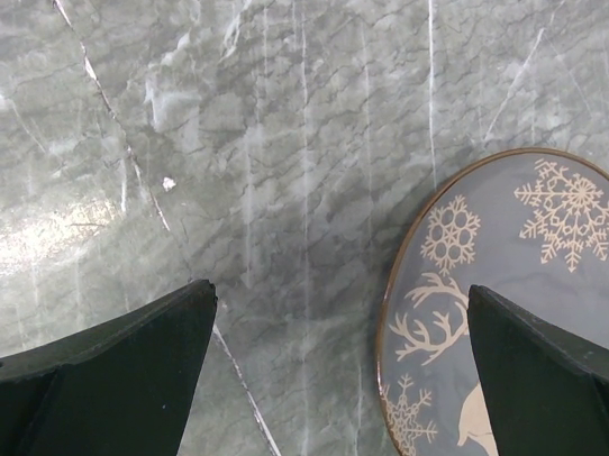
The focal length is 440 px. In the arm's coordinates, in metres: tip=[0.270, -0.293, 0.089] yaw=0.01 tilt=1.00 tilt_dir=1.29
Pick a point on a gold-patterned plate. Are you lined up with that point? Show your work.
Gold-patterned plate: pixel (533, 226)
Going straight down, the gripper lands at: (286, 283)
Error right in the image ≈ 0.146 m
Error up in the image ≈ 0.034 m
Image right, in the arm's axes = (cos(yaw), sin(yaw)) = (cos(0.01), sin(0.01)) = (1.000, 0.010)
Image up, in the arm's axes = (-sin(yaw), cos(yaw)) = (-0.010, 1.000)
Move = error right * image right + error up * image up = 0.146 * (1.000, 0.010) + 0.034 * (-0.010, 1.000) = (0.146, 0.035) m
Goal = tip + move = (0.270, -0.293) + (0.146, 0.035) = (0.416, -0.258) m
Length of the move = sqrt(0.146^2 + 0.035^2) = 0.150 m
Lined up (within 0.02 m)? 0.150 >= 0.02, so no
